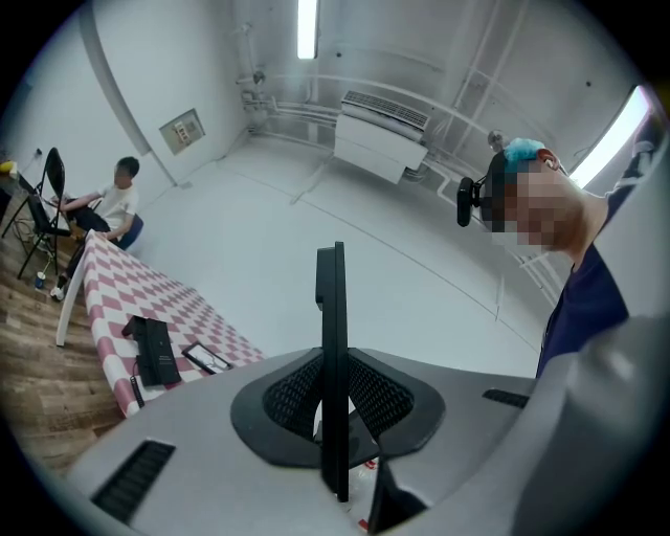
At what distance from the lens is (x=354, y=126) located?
1.281 metres

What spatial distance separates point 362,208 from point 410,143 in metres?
0.801

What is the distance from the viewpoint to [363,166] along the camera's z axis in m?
1.602

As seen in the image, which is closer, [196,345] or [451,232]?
[196,345]

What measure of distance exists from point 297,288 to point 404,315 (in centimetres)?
89.7

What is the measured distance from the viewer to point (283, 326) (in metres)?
1.120

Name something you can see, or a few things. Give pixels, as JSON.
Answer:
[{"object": "handset", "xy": [333, 344]}]

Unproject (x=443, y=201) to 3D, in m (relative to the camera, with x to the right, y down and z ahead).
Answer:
(1.456, -0.910, 1.771)

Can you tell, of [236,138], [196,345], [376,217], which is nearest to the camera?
[196,345]

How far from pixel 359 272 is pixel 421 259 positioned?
2.128 feet

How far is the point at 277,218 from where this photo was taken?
1486 mm

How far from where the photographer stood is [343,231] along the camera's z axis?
57.79 inches

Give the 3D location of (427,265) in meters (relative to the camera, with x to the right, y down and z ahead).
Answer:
(0.901, -0.040, 1.395)

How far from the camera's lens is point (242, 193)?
1.609m

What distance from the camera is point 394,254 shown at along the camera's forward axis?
1.411 meters

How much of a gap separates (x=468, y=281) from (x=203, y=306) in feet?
7.999

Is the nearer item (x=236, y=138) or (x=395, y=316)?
(x=395, y=316)

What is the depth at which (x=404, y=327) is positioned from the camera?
117.1 centimetres
